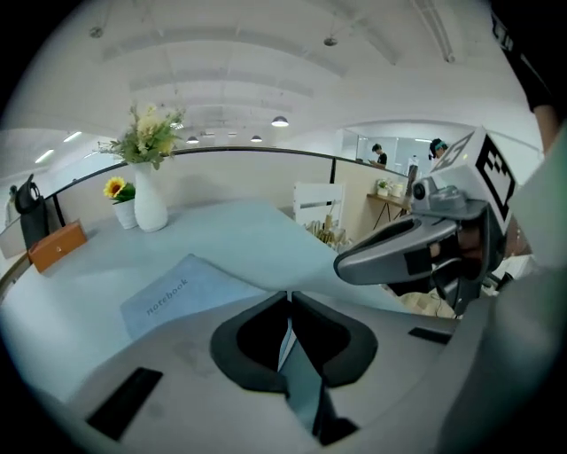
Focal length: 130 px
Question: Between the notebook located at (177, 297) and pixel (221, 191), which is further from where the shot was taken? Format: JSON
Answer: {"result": "pixel (221, 191)"}

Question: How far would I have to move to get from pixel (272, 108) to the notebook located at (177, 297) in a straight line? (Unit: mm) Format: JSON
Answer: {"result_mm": 5310}

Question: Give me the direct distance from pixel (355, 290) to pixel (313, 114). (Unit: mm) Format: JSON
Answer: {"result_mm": 5152}

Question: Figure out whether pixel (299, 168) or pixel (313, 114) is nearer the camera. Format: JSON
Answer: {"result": "pixel (299, 168)"}

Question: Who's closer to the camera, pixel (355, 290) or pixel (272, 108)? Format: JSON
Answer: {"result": "pixel (355, 290)"}

